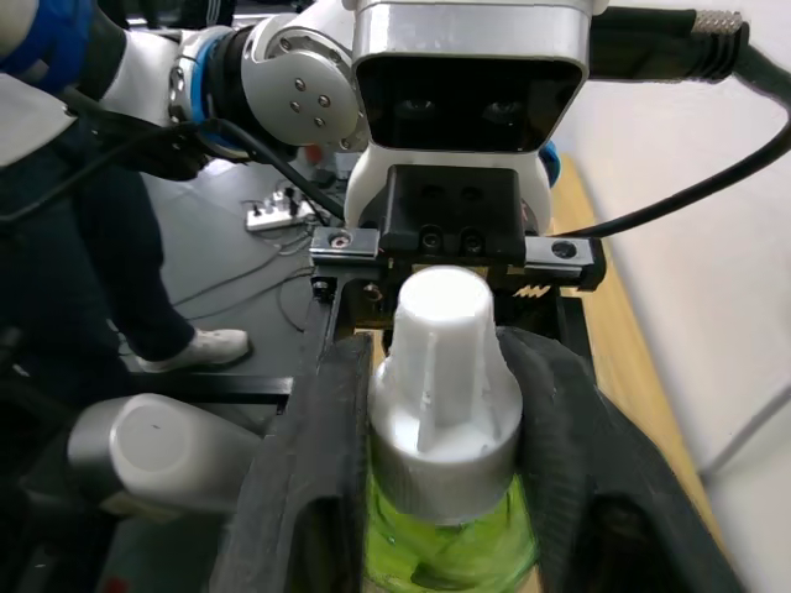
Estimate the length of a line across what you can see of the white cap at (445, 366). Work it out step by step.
Actual size ≈ 4.4 cm
Edges: (445, 267), (445, 524)
Apparent size = 524 - 267 = 257 px
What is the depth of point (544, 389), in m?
0.07
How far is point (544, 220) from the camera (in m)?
0.16
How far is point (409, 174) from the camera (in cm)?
12.9
